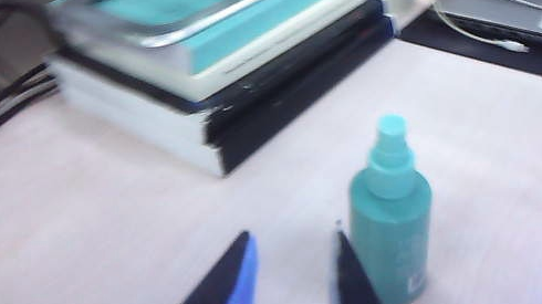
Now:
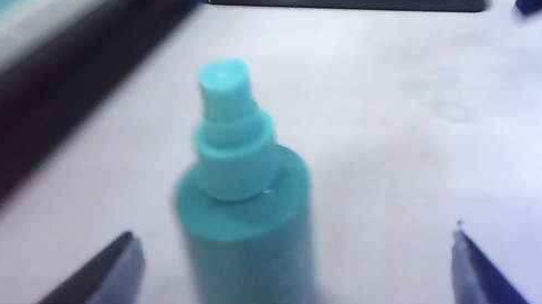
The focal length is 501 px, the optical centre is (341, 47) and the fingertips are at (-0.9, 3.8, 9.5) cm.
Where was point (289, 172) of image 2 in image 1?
[419, 192]
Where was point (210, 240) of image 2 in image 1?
[366, 217]
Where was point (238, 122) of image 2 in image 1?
[394, 154]
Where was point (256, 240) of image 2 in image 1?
[390, 225]
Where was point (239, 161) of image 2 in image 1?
[390, 176]
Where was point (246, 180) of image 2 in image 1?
[392, 189]
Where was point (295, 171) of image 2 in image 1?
[424, 192]
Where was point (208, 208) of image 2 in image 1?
[368, 197]
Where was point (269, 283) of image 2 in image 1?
[393, 254]
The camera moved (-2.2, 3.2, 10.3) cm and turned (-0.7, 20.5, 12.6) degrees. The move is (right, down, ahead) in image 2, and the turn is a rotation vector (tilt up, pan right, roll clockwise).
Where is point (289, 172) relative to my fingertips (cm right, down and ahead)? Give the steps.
Match in image 1: (419, 192)
Lens distortion: small
With the camera's turn undone = (419, 192) rotated by (0.7, -20.5, -12.6) degrees = (269, 184)
Parallax in x = 269 - 289 = -20 px
Pixels from centre = 269 - 341 = -72 px
Depth = (focal length * move right - pixels from centre * move ahead) / parallax = (501 * (-2.2) - (-72) * 10.3) / (-20) = (-1102.2 - (-741.6)) / (-20) = -360.6 / (-20) = 18.0 cm
Right of the camera = (x - centre x) * depth / focal length = (289 - 341) * 18.0 / 501 = -1.9 cm
Down from the camera = (y - centre y) * depth / focal length = (172 - 47) * 18.0 / 501 = 4.5 cm
Offset = (right, down, depth) - fingertips = (-1.9, 4.5, 18.0) - (-0.9, 3.8, 9.5) = (-1.0, 0.7, 8.5) cm
Between the fingers? no
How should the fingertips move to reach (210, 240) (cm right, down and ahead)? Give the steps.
Match in image 1: (366, 217)
Lens distortion: small, but the shift is too small to rely on once the turn is undone
Estimated depth: about 15.5 cm
Right of the camera = (x - centre x) * depth / focal length = (210 - 341) * 15.5 / 501 = -4.1 cm
Down from the camera = (y - centre y) * depth / focal length = (240 - 47) * 15.5 / 501 = 6.0 cm
Offset = (right, down, depth) - fingertips = (-4.1, 6.0, 15.5) - (-0.9, 3.8, 9.5) = (-3.2, 2.2, 6.0) cm
Between the fingers? no
